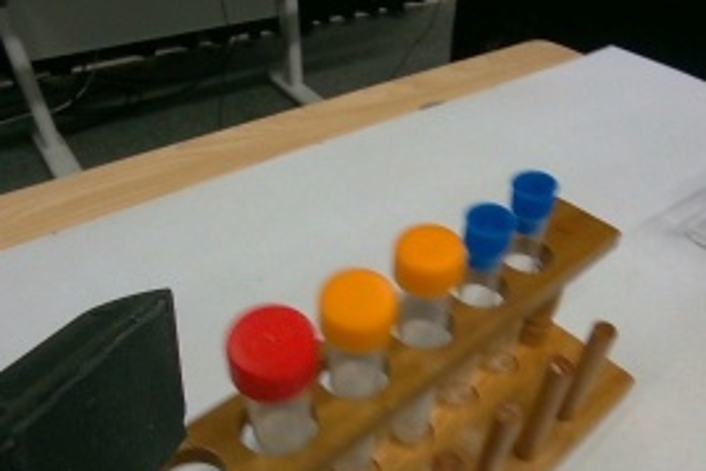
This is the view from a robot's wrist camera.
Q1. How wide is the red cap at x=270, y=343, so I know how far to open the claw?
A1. The true width of the red cap at x=270, y=343 is 1.9 centimeters.

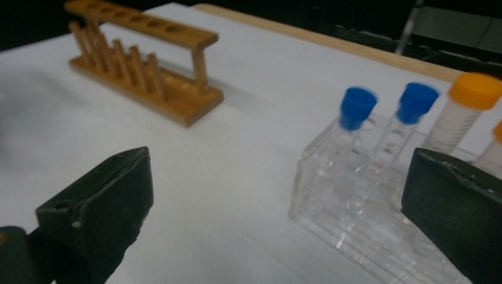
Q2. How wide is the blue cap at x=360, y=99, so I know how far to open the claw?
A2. The true width of the blue cap at x=360, y=99 is 1.4 centimeters.

